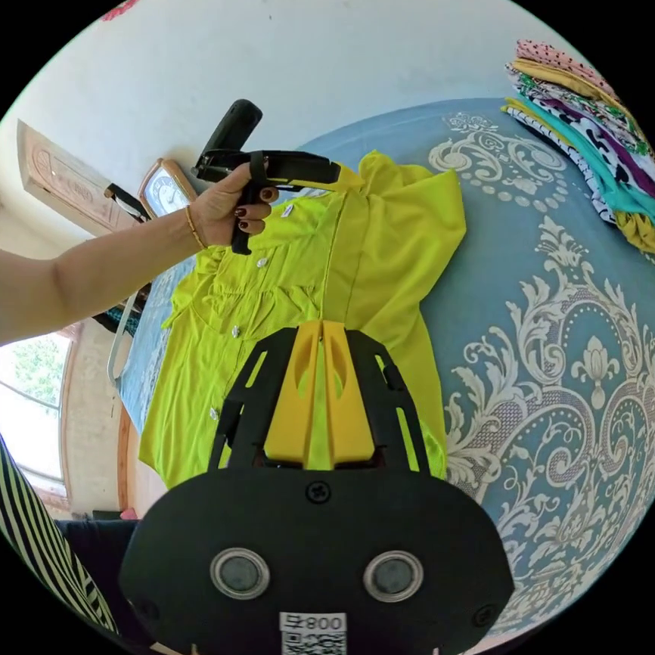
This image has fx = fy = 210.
How far off is the spot at pixel [153, 424] from whoever took this picture (meters)? Round it. Use a full sentence. The spot at pixel [153, 424] has a depth from the camera of 0.50 m.
Identify whichever of the spot at pixel [205, 364] and the spot at pixel [207, 307] lies farther from the camera. Use a full sentence. Between the spot at pixel [205, 364] and the spot at pixel [207, 307], the one lying at greater depth is the spot at pixel [207, 307].
is the camera less than 0.2 m away from the spot at pixel [209, 310]
Answer yes or no. no
